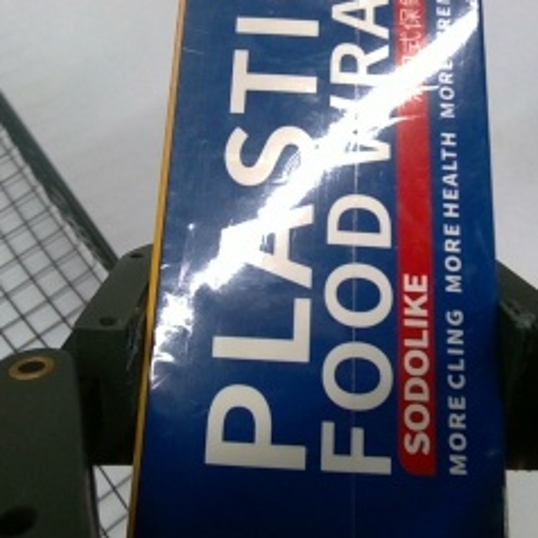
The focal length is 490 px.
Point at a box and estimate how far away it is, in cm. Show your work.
Location: (322, 428)
Edges: (157, 271), (493, 271)
Apparent size = 493 - 157 = 336 px
Actual size ~ 5.1 cm
Depth = focal length * actual size / apparent size = 490 * 5.1 / 336 = 7.4 cm
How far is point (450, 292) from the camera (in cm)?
7.3
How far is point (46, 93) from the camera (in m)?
0.276
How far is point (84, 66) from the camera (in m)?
0.282
